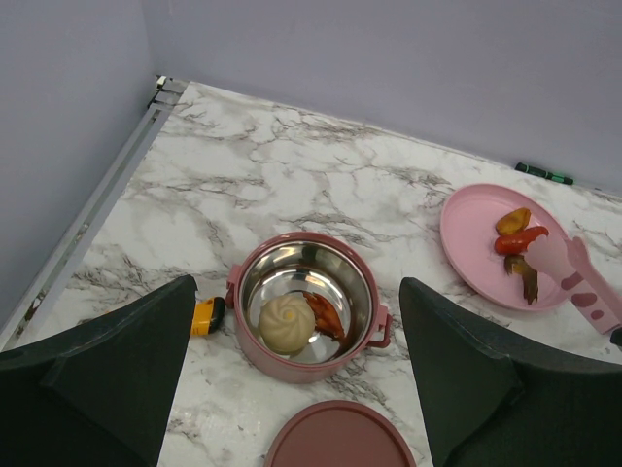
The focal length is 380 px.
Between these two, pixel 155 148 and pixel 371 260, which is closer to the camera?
pixel 371 260

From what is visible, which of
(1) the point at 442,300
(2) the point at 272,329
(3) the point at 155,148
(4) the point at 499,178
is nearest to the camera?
(1) the point at 442,300

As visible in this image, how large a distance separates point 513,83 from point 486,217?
19.2 centimetres

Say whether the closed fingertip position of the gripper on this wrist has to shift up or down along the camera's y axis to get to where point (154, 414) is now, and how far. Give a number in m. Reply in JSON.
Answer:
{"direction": "down", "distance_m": 0.033}

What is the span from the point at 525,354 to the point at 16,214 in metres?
0.47

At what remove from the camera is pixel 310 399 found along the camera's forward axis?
38.7cm

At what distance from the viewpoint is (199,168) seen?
51.7cm

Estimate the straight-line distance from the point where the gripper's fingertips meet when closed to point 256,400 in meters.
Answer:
0.27

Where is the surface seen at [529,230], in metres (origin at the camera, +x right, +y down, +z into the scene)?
(0.302, -0.011, 0.531)

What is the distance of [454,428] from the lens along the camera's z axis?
0.310 ft

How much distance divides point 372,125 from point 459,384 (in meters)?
0.58

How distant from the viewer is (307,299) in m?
0.42

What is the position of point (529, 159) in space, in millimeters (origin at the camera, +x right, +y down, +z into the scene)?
(358, -132, 630)

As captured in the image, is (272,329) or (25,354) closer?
(25,354)

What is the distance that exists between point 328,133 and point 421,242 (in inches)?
8.88

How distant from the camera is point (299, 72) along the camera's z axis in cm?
57.8

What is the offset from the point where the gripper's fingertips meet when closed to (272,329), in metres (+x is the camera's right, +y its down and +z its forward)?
(-0.035, 0.072, 0.233)

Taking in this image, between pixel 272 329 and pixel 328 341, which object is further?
pixel 328 341

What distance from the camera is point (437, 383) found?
10.6 cm

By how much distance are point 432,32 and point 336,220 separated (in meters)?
0.28

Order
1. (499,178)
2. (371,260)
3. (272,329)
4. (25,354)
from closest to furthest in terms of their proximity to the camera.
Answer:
(25,354) < (272,329) < (371,260) < (499,178)

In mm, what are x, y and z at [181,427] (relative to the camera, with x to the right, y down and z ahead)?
(-124, 177, 353)

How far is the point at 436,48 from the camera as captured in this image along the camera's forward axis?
0.51m

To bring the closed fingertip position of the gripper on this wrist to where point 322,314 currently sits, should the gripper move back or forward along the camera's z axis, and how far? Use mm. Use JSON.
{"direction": "forward", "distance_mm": 266}

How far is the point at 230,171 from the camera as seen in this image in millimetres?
524

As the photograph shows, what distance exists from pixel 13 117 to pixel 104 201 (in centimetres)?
14.6

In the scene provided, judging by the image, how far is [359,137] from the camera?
0.61m
